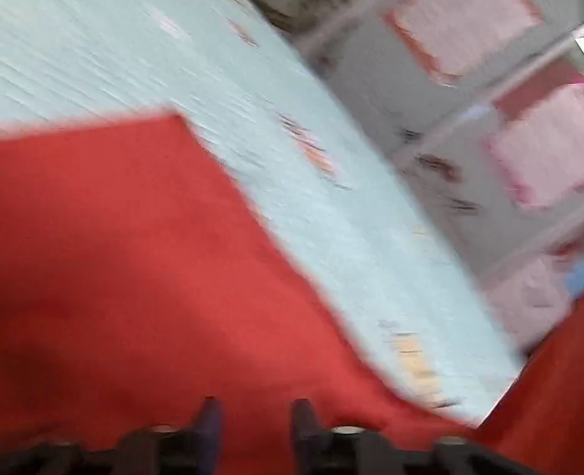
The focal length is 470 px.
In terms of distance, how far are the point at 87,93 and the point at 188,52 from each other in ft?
0.691

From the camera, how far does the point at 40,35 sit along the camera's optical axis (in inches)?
12.98

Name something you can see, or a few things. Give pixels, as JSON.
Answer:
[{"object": "red garment", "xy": [9, 277]}]

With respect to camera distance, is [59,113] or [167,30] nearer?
[59,113]

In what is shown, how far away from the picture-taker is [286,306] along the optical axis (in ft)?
0.885

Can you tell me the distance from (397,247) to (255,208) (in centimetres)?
19.4

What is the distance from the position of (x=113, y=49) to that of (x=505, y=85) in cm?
194.2

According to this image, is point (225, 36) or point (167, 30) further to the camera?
point (225, 36)

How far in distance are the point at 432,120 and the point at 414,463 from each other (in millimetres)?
2155

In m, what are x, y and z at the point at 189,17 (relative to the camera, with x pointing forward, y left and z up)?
(0.597, 0.136, 0.309)

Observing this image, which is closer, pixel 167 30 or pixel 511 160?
pixel 167 30

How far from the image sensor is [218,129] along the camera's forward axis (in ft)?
1.308

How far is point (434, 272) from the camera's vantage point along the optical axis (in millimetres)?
509

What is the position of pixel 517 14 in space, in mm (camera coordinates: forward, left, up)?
(1769, -1005, 1019)

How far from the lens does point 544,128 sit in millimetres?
1890

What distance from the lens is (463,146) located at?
2043mm

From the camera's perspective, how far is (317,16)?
2.046 meters

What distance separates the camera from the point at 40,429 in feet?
0.384
